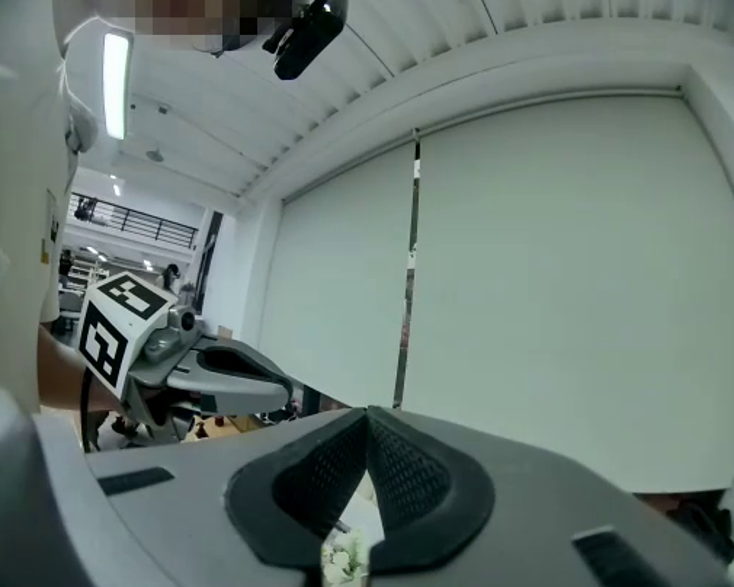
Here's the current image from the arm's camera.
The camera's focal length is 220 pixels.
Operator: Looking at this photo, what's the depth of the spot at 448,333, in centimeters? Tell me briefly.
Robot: From where the picture was taken, the spot at 448,333 is about 103.6 centimeters away.
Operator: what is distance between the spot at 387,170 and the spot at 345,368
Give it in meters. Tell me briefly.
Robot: A string stretched from the spot at 387,170 to the spot at 345,368 would measure 1.421 meters.
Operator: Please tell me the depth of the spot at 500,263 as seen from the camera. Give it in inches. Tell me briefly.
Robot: The spot at 500,263 lies at roughly 36.8 inches from the camera.
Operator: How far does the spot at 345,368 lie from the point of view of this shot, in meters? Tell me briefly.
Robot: From the lens, the spot at 345,368 is about 1.379 meters away.
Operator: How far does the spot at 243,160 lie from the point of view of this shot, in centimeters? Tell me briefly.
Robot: The spot at 243,160 is at a depth of 218.7 centimeters.
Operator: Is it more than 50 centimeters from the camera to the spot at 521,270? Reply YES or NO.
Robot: YES
